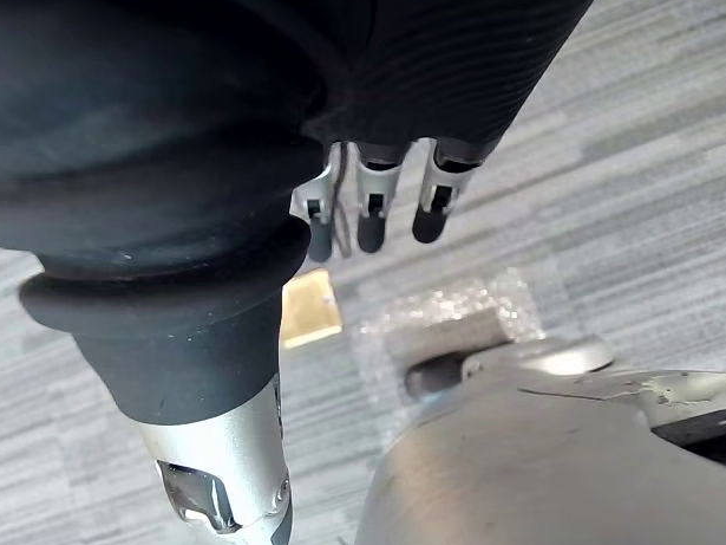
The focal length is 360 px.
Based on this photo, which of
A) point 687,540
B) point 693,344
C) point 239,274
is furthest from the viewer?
point 693,344

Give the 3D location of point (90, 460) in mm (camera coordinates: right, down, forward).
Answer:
(-530, 365, 660)

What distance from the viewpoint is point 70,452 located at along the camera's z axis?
2.195 ft

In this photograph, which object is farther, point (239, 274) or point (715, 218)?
point (715, 218)

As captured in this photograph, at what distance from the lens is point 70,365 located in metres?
0.688

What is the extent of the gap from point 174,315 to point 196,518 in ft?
0.264

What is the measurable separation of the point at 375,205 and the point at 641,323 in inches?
23.91

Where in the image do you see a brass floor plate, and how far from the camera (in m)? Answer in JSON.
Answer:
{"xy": [309, 305], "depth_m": 0.631}

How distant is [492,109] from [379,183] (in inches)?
3.01

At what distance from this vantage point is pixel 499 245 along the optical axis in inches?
24.00

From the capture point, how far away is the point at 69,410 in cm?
67.8

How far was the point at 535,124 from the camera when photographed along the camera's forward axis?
2.077ft

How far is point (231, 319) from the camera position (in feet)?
0.205

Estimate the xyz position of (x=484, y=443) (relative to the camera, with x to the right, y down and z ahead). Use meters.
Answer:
(0.065, 0.092, 0.187)

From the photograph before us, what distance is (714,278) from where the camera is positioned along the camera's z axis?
565 millimetres

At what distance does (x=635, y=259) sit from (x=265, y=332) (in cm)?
68.7

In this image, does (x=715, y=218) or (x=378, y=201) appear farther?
(x=715, y=218)

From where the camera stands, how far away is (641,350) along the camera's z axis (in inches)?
22.21
